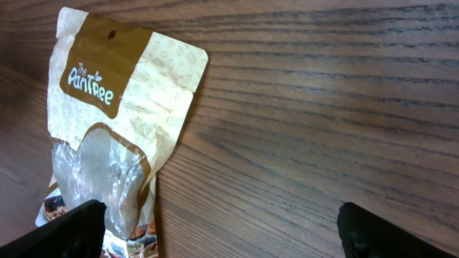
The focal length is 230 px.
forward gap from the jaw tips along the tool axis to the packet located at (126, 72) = 8.4 centimeters
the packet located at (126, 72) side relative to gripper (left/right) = left
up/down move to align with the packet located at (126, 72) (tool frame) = up: 4.1 centimeters
